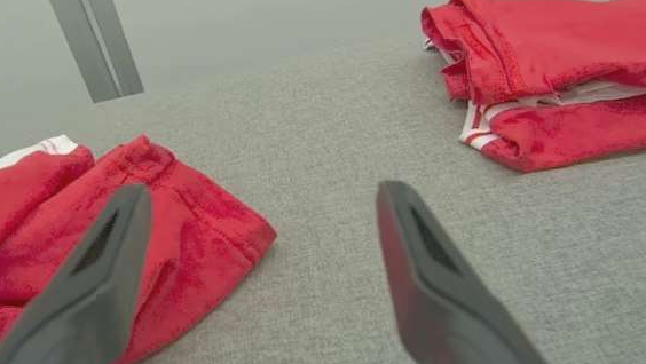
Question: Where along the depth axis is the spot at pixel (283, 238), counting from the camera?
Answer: 27.6 centimeters

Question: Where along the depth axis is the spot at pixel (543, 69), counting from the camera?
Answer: 30.9 centimeters

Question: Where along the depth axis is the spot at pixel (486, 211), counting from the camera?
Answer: 27.8 centimeters

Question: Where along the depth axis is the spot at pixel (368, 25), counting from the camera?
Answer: 77.3 centimeters

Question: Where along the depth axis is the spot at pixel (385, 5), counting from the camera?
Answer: 76.1 centimeters

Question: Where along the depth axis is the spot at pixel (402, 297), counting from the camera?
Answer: 9.4 centimeters

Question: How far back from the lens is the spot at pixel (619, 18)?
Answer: 35.6 centimeters

